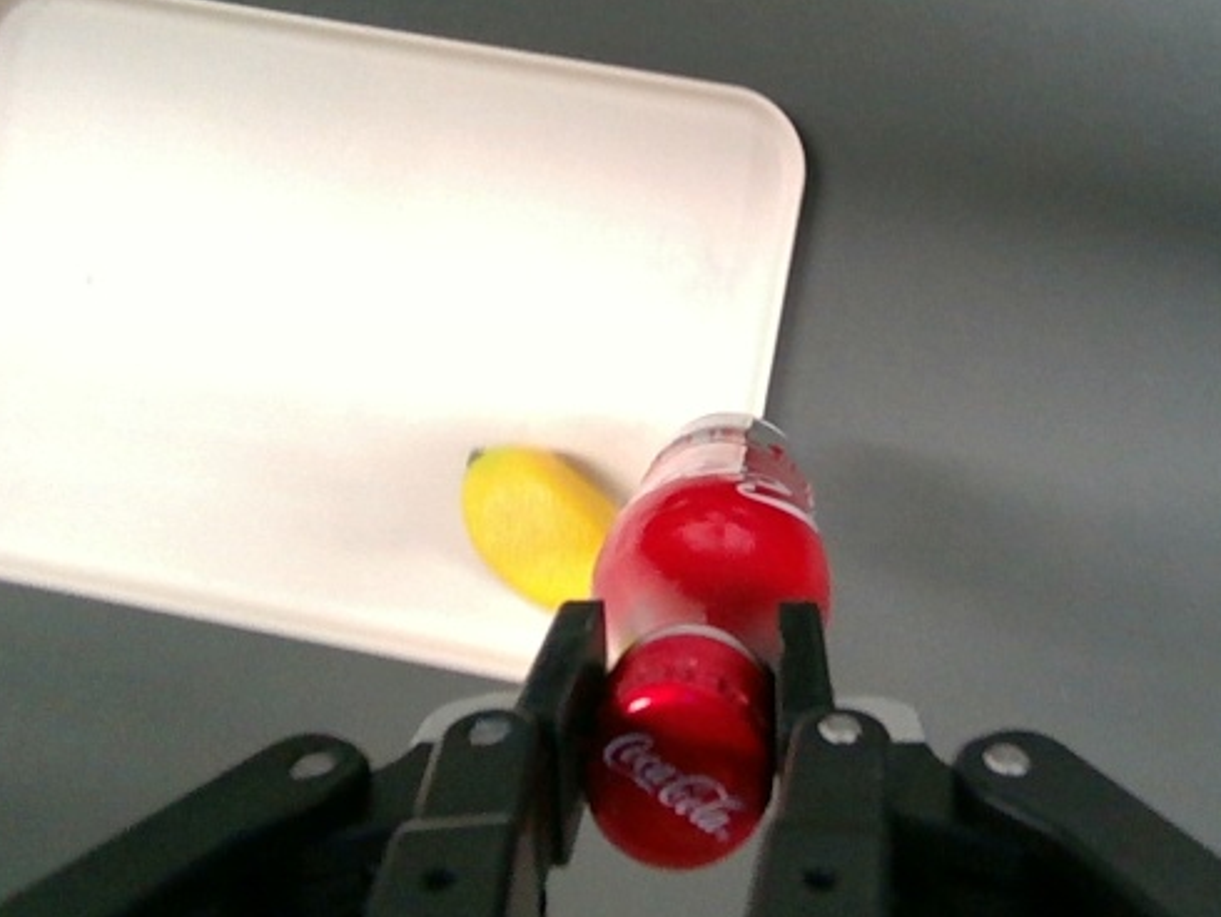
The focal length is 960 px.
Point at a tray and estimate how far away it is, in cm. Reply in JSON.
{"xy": [262, 262], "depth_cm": 41.0}
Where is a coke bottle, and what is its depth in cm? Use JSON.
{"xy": [711, 546], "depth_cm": 16.9}
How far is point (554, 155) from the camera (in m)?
0.41
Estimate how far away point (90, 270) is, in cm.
41.3
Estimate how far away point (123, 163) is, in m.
0.41
